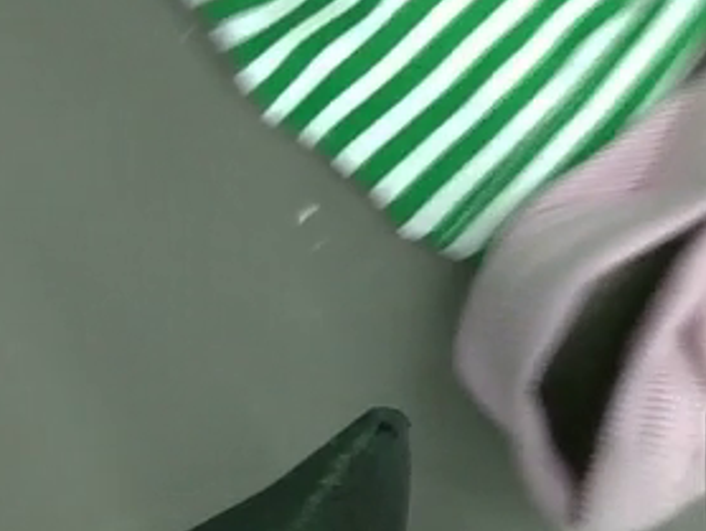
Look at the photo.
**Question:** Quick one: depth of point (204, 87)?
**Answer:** 8.5 inches.

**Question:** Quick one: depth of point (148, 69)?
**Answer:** 8.5 inches.

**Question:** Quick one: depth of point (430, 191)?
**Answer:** 8.1 inches.

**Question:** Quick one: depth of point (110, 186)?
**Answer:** 8.4 inches.

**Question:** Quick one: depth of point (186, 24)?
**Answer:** 8.5 inches.

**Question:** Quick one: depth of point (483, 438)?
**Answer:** 8.0 inches.

